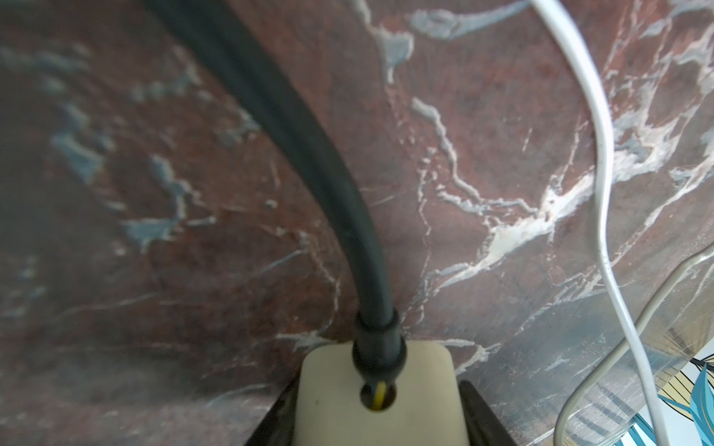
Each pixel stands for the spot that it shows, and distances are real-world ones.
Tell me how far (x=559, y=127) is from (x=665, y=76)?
4.5 centimetres

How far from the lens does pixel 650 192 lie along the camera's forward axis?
0.390ft

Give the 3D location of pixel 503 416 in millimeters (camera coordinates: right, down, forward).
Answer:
(102, 126, 194)

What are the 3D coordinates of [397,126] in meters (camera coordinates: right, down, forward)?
(0.009, -0.020, 0.064)

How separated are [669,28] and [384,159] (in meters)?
0.09

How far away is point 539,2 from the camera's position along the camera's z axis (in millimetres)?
62

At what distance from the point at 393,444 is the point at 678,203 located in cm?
17.7

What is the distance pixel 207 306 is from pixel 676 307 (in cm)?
35.4

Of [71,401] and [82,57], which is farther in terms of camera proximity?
[71,401]

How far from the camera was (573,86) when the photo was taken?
0.08 meters

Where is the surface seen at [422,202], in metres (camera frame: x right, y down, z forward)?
(0.018, -0.005, 0.077)

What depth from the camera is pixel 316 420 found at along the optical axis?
2.92 inches

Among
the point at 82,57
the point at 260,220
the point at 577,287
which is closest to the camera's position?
the point at 82,57

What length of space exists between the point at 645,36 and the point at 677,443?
772 mm

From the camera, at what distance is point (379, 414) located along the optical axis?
7.3 cm

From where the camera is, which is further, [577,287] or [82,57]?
[577,287]

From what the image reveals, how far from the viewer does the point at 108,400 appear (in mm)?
73

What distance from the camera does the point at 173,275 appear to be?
0.208ft

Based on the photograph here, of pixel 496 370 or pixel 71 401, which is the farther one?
pixel 496 370

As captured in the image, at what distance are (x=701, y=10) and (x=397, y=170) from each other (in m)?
0.10

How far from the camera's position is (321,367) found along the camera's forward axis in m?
0.08

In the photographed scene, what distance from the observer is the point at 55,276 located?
2.21 inches

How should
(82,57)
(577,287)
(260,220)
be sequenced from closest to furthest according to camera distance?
(82,57)
(260,220)
(577,287)
